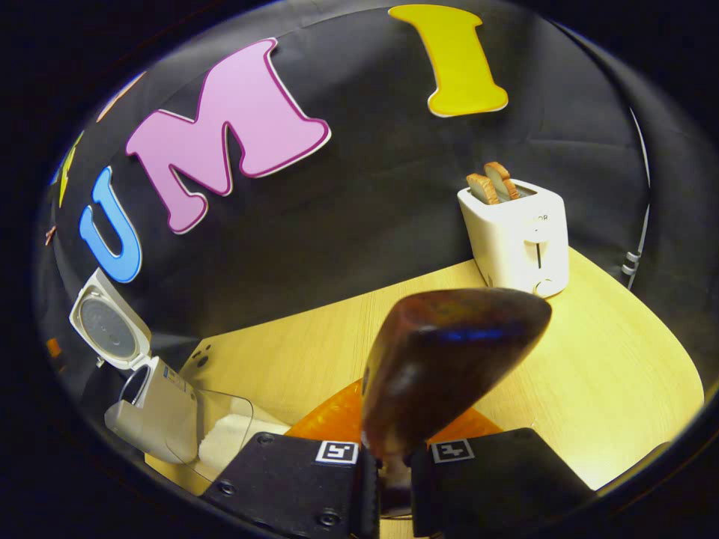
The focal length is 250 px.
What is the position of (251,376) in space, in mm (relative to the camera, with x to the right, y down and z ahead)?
(-236, 250, 425)

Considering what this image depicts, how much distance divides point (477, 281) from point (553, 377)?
0.818 feet

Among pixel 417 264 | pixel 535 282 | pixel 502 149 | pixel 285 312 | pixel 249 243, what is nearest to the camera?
pixel 535 282

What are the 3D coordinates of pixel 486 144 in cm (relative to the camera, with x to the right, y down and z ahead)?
(20.4, -24.1, 30.9)

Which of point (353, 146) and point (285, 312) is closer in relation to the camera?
point (353, 146)

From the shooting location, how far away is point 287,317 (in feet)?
1.90

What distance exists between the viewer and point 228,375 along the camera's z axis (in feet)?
1.50

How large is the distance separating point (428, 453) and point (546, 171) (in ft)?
1.60

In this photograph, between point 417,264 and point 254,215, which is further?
point 417,264

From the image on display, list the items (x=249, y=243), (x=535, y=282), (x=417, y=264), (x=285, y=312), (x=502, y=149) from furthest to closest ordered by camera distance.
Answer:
(x=285, y=312)
(x=417, y=264)
(x=249, y=243)
(x=502, y=149)
(x=535, y=282)

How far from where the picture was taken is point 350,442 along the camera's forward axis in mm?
68

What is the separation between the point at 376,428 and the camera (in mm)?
60

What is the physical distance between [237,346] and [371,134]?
62.9cm

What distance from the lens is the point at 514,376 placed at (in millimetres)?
199

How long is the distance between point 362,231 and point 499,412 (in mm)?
371

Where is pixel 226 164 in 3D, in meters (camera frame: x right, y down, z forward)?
(-0.215, -0.187, 0.303)

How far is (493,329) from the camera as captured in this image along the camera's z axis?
44 mm

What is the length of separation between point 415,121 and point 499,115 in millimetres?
154

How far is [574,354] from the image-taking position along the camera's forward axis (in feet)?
0.57

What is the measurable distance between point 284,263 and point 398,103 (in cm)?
38.0

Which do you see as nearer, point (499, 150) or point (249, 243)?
point (499, 150)

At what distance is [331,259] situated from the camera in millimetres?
458

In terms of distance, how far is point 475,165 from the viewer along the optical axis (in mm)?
338
